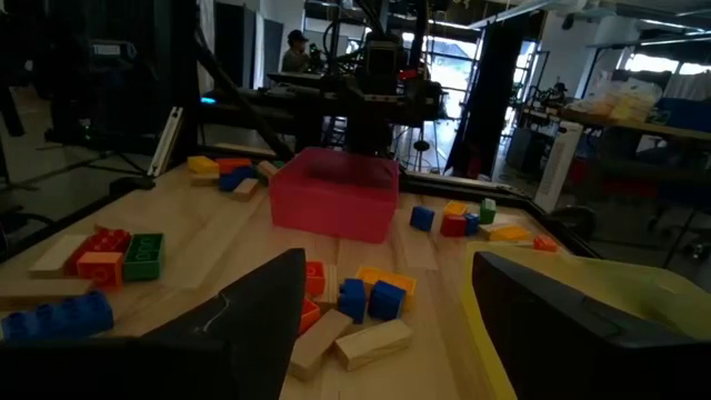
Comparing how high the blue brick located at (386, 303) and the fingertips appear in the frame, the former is lower.
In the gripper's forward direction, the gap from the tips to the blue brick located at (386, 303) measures 0.199 meters.
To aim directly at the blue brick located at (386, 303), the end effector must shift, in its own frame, down.
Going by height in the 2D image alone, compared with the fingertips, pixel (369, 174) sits higher.
